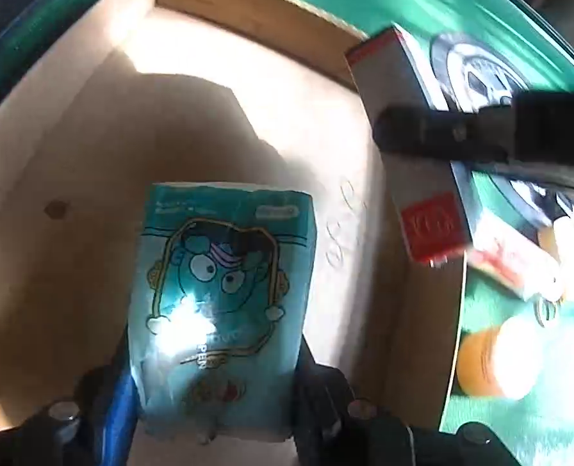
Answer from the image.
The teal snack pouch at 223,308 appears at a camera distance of 0.10 m.
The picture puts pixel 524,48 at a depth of 0.45 m.
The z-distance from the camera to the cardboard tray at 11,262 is 0.13 m.
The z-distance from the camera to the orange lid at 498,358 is 0.17 m.
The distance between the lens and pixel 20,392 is 0.12 m.
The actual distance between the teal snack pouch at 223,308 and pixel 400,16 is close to 0.34 m.
